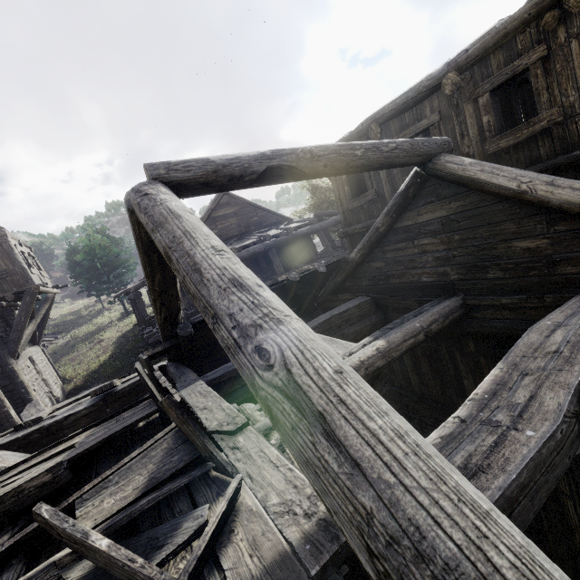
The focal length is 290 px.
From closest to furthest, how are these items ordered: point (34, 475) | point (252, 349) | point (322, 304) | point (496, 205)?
point (252, 349) → point (34, 475) → point (496, 205) → point (322, 304)

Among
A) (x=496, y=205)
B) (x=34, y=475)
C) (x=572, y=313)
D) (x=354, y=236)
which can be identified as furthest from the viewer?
(x=354, y=236)

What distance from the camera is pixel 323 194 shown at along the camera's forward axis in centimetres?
2198

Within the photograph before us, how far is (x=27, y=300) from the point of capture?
43.1 ft

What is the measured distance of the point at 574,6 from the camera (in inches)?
191

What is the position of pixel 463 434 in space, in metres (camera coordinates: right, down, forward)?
(1.38, 1.15, 2.30)

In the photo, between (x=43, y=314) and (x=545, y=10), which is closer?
(x=545, y=10)

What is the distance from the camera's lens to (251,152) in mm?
3721

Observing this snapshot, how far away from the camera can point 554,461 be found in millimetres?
2094

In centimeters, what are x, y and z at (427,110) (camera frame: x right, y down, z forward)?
(346, -453, 730)

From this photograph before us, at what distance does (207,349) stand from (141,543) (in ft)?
18.4

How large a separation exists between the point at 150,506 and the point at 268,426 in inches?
48.5

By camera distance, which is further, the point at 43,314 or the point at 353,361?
the point at 43,314

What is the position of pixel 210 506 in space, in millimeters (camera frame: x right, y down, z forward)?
(-610, 1662, 2230)

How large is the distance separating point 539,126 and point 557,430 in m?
6.26

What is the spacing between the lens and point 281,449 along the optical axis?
277 centimetres

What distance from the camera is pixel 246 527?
1.98 metres

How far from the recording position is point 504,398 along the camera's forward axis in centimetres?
250

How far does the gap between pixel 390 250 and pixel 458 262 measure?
1.52m

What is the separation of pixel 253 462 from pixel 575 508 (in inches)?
125

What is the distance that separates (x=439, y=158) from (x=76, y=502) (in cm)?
652

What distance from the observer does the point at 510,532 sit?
31.6 inches
